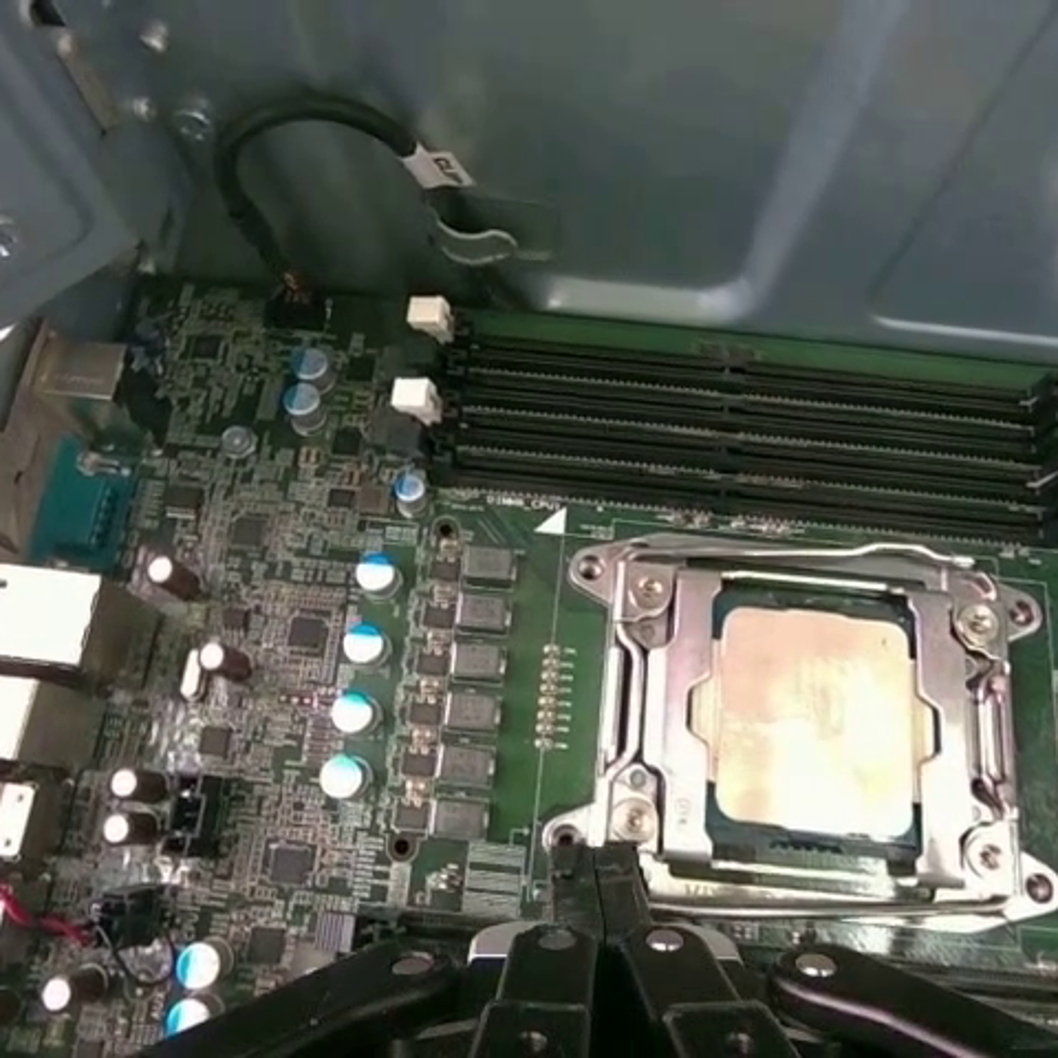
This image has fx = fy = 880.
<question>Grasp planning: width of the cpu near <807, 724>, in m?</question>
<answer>Approximately 0.045 m.</answer>
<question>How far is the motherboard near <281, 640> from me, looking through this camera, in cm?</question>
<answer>Approximately 18.4 cm.</answer>
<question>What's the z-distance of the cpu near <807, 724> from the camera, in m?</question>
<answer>Approximately 0.173 m.</answer>
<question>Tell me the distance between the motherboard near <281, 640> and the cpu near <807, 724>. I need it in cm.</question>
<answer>Approximately 10.9 cm.</answer>
